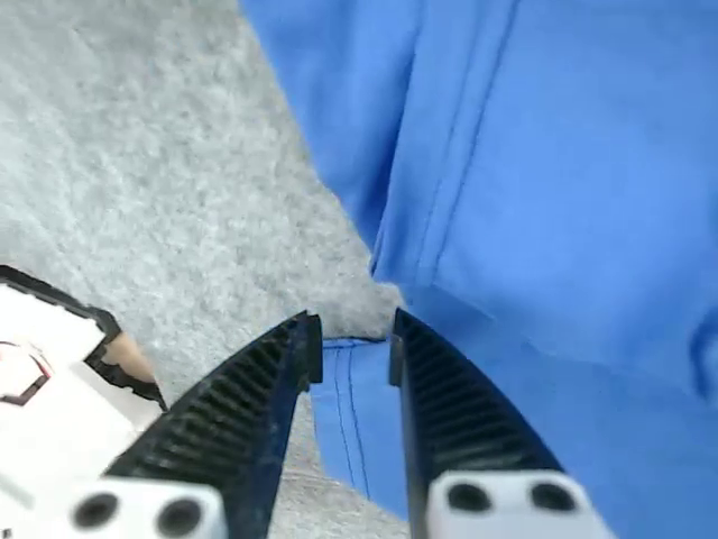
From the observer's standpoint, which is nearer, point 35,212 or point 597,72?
point 597,72

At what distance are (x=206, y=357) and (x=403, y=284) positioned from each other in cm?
11.0

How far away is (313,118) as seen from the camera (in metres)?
0.129

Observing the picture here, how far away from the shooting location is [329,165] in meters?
0.132

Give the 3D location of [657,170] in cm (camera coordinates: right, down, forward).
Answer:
(6.6, -2.0, 11.1)

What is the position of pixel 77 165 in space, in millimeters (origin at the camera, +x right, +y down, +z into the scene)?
(-94, -34, 175)

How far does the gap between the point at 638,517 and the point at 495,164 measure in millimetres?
148

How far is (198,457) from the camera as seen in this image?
0.087m

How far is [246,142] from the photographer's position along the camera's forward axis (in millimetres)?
146

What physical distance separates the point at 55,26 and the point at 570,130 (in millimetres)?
140

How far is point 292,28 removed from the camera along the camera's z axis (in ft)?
0.385

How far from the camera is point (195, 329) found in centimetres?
21.0

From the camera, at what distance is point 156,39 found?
0.444 feet

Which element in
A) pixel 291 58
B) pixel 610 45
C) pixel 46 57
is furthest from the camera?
pixel 46 57

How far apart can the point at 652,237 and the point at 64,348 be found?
22.8 cm

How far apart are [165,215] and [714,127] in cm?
15.6

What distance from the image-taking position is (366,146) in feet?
0.418

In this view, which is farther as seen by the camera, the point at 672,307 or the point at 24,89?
the point at 24,89

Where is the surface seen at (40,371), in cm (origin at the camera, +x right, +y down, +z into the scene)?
(-13.6, 4.7, 22.4)

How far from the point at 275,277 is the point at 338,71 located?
7.8 cm

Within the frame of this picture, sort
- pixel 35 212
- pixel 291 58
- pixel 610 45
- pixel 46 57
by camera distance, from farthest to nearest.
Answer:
1. pixel 35 212
2. pixel 46 57
3. pixel 291 58
4. pixel 610 45

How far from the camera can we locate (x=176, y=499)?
74 millimetres
